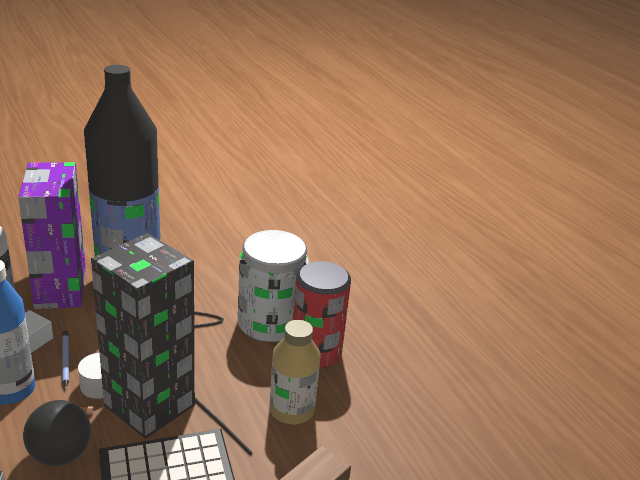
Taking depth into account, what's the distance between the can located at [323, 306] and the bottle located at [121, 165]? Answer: approximately 29.9cm
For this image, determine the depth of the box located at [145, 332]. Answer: approximately 77.0cm
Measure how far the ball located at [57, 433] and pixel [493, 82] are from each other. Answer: approximately 145.2cm
